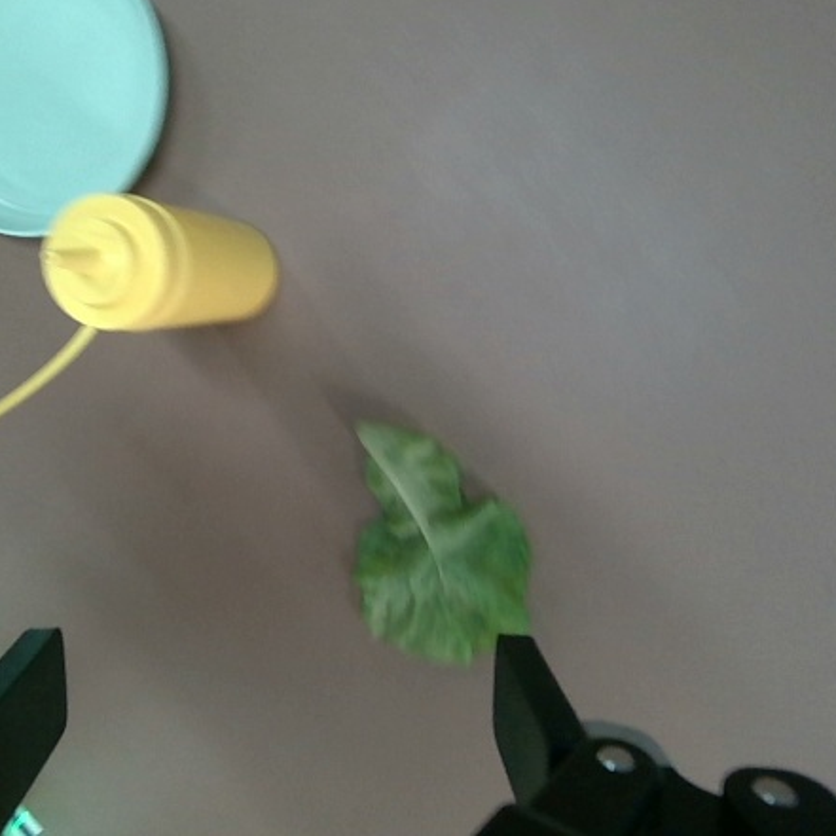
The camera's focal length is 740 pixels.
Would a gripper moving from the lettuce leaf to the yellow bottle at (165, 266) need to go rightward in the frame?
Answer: no
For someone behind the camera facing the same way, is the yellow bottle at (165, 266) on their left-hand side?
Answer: yes
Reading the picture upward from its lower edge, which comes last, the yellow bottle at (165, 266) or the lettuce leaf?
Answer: the yellow bottle
